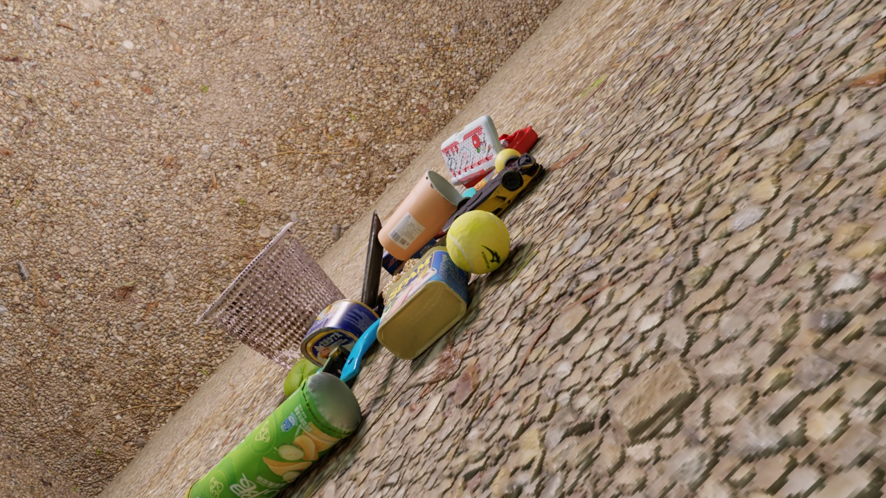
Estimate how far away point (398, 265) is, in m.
1.01
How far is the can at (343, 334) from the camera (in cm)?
85.7
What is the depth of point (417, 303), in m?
0.64
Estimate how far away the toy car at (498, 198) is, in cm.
82.5
